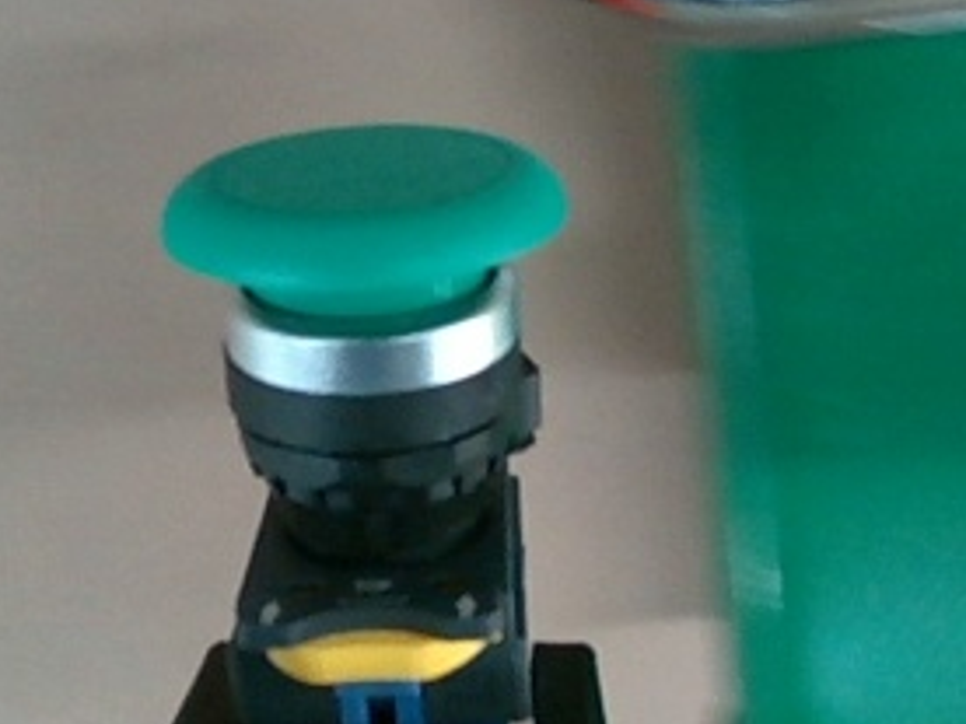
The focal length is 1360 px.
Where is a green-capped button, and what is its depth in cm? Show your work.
Position in the image: (348, 225)
Edges: (162, 222), (561, 222)
Span in pixels = 561 - 162 = 399 px
Actual span ~ 3.7 cm
Depth = focal length * actual span / span in pixels = 1360 * 3.7 / 399 = 12.6 cm
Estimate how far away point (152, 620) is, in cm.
33.4
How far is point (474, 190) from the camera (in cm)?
12.7
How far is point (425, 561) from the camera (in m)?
0.126
